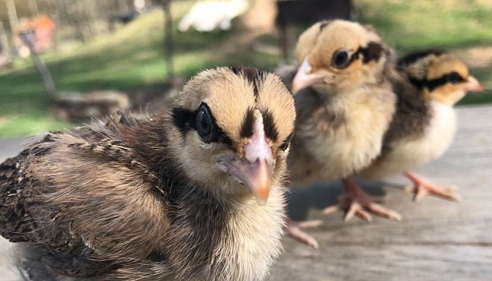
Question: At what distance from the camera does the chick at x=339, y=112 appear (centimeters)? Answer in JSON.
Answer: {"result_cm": 32.3}

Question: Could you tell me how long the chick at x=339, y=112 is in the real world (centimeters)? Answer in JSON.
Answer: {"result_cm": 10.0}

